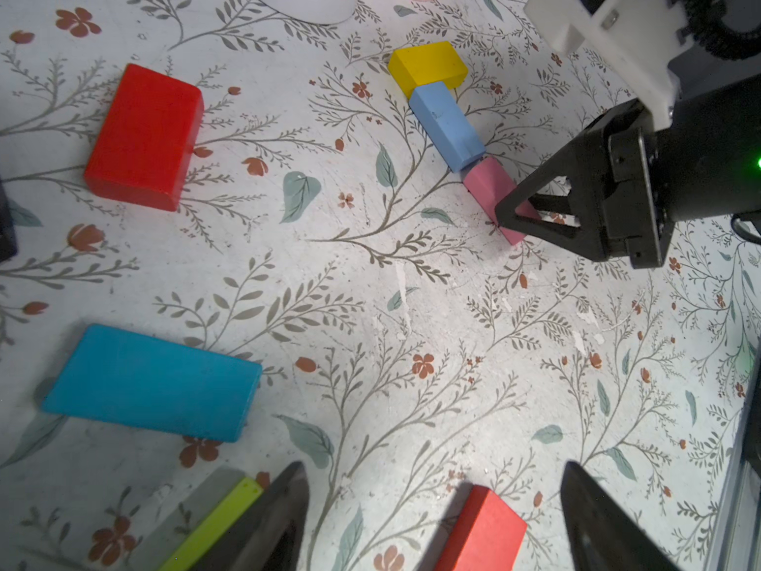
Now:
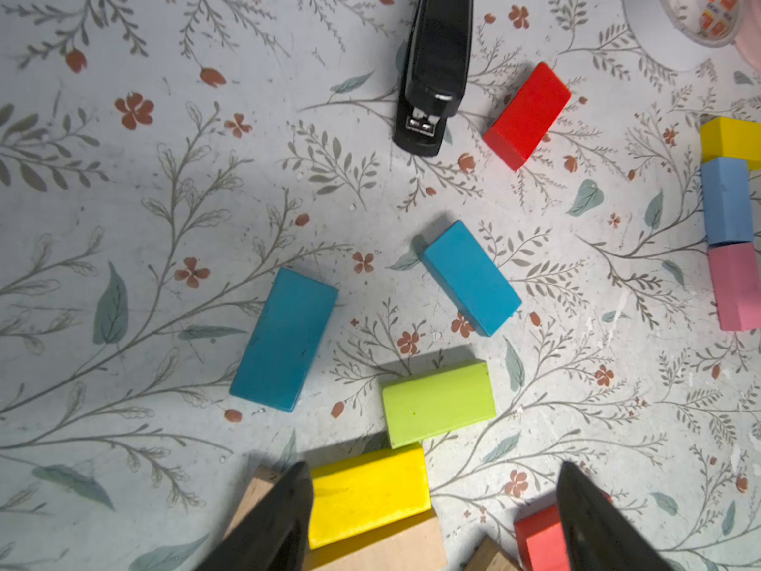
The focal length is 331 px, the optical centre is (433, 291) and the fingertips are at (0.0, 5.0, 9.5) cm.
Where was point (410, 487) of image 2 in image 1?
out of view
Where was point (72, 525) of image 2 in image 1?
out of view
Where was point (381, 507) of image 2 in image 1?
out of view
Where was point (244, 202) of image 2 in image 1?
out of view
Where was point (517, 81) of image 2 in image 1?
[112, 103]
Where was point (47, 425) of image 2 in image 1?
out of view
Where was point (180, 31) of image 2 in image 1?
out of view
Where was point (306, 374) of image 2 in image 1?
out of view
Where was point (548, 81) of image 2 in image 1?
[152, 88]
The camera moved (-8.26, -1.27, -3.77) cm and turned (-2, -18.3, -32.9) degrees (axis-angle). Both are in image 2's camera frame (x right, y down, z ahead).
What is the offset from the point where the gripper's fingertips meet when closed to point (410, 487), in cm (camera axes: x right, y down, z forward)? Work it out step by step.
In image 1: out of view, so can't triangulate
Depth by eye: about 16.9 cm
Right of the camera: about -1.2 cm
Down from the camera: about 9.4 cm
Offset = (right, down, depth) - fingertips = (-1.2, 9.4, 16.9) - (0.0, 5.0, 9.5) = (-1.2, 4.4, 7.4) cm
Between the fingers? no
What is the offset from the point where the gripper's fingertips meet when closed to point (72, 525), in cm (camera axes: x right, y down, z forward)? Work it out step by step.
In image 1: out of view, so can't triangulate
Depth by eye: about 14.3 cm
Right of the camera: about -15.7 cm
Down from the camera: about 9.5 cm
Offset = (right, down, depth) - fingertips = (-15.7, 9.5, 14.3) - (0.0, 5.0, 9.5) = (-15.7, 4.5, 4.8) cm
Between the fingers? no
